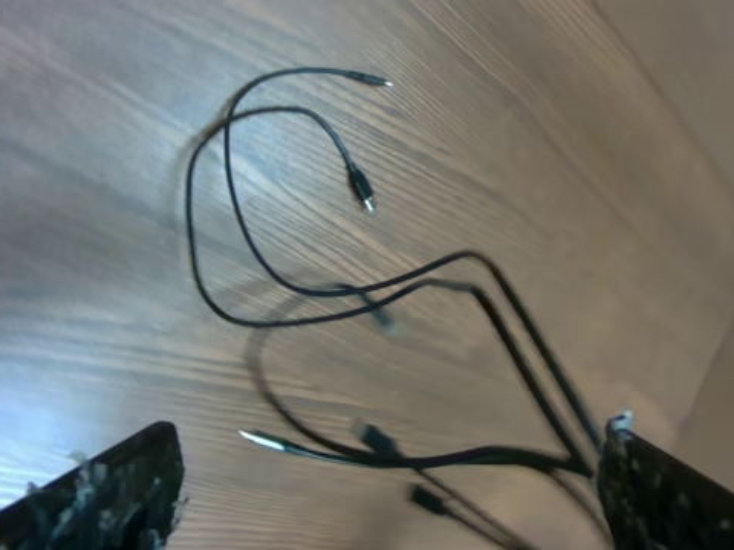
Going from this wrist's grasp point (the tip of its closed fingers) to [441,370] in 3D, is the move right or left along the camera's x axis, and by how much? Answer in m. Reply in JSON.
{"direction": "right", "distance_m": 0.084}

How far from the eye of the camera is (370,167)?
0.493 metres

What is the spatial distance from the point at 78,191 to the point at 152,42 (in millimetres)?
128

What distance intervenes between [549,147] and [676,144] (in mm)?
260

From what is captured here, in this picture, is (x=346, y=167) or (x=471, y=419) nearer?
(x=346, y=167)

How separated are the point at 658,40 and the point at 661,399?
0.572 metres

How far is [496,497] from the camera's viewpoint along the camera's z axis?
67.4cm

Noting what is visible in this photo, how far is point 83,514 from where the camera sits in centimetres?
6.8

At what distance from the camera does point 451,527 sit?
2.122 ft

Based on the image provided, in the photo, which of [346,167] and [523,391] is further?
[523,391]

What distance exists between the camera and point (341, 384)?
52.8 cm

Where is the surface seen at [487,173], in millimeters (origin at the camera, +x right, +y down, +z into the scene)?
(137, -115, 557)

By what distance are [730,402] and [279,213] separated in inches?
33.22

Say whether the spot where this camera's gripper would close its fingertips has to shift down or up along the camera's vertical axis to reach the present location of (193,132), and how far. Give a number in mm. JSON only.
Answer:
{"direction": "up", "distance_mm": 152}

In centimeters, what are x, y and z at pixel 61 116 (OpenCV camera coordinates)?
(-22.4, -11.6, 37.6)

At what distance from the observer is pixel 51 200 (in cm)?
38.4

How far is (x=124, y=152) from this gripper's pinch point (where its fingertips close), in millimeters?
382

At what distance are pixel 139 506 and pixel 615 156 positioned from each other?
0.703 m

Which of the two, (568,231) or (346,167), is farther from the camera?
(568,231)

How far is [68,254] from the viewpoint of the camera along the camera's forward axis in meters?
0.396

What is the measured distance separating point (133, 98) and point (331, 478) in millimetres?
416

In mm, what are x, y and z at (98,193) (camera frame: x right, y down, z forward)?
(-208, -64, 397)

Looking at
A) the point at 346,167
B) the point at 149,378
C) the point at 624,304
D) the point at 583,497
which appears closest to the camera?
the point at 149,378

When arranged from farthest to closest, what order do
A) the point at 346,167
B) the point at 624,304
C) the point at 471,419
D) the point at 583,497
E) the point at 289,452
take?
the point at 583,497, the point at 624,304, the point at 471,419, the point at 289,452, the point at 346,167

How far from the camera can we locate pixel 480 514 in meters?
0.668

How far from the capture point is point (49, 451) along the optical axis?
1.372ft

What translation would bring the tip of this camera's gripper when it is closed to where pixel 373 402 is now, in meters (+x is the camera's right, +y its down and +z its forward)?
(0.004, 0.108, 0.456)
